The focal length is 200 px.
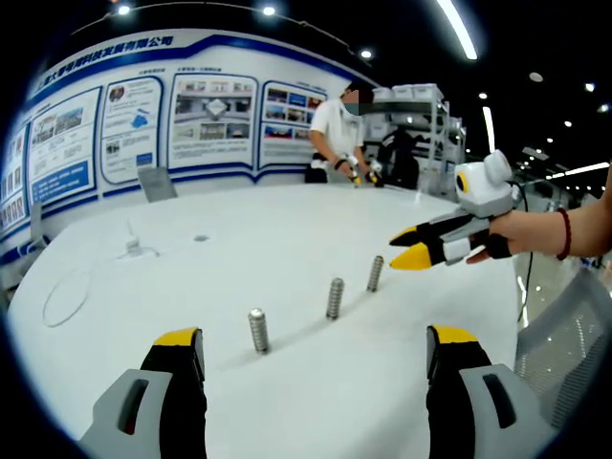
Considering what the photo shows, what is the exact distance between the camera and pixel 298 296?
0.911 feet

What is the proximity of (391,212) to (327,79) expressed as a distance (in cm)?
261.7

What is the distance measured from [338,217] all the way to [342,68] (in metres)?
3.047

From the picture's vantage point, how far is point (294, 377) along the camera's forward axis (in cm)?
15.9

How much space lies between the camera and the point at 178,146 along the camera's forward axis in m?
1.564

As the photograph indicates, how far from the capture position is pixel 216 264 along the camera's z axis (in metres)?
0.336

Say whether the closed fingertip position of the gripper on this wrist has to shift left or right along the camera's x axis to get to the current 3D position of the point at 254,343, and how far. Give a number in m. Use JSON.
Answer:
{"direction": "left", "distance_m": 0.061}

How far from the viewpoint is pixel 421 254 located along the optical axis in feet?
0.682

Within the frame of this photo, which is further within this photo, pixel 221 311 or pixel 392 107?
pixel 392 107

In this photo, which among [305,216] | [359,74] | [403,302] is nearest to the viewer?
[403,302]

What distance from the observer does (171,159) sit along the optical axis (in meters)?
1.567

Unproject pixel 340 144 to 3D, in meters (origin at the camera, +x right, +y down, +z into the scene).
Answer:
(0.229, -0.699, 1.464)

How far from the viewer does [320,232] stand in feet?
1.680

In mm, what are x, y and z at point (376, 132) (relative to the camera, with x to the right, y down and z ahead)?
(896, -1411, 2451)

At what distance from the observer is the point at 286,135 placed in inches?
90.13

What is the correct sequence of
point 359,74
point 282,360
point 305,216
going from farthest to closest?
point 359,74
point 305,216
point 282,360

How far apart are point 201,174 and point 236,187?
18.03 inches

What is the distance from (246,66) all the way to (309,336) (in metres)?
2.537

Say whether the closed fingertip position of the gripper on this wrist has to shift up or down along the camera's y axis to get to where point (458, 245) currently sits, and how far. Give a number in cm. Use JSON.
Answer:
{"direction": "up", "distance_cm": 4.6}

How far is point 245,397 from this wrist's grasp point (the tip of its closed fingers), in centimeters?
10.9

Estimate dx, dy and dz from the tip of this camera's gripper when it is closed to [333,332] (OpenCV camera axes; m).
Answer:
(0.022, 0.057, 0.103)

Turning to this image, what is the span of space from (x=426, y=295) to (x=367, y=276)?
4.24 inches

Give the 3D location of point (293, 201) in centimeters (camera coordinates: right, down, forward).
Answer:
(-7.5, -13.5, 81.8)

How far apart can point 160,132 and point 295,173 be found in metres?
1.768

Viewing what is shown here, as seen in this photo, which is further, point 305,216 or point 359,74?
point 359,74

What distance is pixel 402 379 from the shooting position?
5.96 inches

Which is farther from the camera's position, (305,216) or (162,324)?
(305,216)
